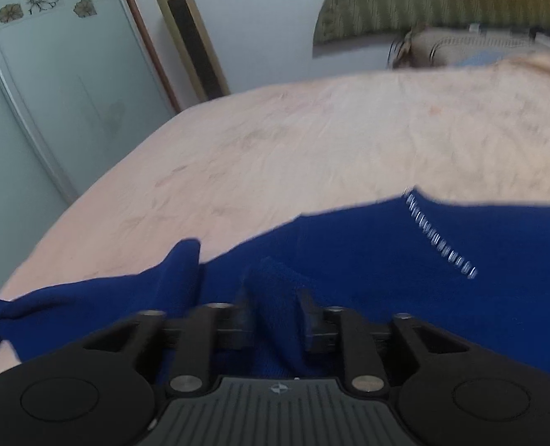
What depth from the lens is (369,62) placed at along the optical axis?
1.150 m

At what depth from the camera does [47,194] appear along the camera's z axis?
2.413 ft

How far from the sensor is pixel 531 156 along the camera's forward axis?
0.222 m

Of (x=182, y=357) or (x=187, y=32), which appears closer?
(x=182, y=357)

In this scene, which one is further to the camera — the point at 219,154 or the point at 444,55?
the point at 444,55

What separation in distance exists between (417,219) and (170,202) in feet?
0.879

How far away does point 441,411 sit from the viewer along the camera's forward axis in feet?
0.148

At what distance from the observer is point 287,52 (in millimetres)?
1185

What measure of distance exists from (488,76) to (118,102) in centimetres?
120.5

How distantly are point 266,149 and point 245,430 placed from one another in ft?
1.181

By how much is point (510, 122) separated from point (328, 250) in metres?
0.283

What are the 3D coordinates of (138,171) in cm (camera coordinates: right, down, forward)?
(-22.2, -8.4, 46.8)

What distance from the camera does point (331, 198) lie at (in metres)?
0.267

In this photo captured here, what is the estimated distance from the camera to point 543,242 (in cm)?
15.5

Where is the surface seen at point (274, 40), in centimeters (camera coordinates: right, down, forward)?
(-0.3, -77.5, 115.7)

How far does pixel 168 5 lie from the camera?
87.8 cm

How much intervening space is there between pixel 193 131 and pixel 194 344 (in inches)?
20.37

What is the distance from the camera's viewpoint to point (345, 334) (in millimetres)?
79

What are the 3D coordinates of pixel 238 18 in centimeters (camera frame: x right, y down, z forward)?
(-15.8, -87.5, 110.8)

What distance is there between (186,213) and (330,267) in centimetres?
17.9

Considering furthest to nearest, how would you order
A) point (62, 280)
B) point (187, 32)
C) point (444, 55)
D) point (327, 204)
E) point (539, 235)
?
1. point (187, 32)
2. point (444, 55)
3. point (62, 280)
4. point (327, 204)
5. point (539, 235)

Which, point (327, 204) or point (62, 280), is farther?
point (62, 280)

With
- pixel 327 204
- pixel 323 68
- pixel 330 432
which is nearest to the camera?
pixel 330 432
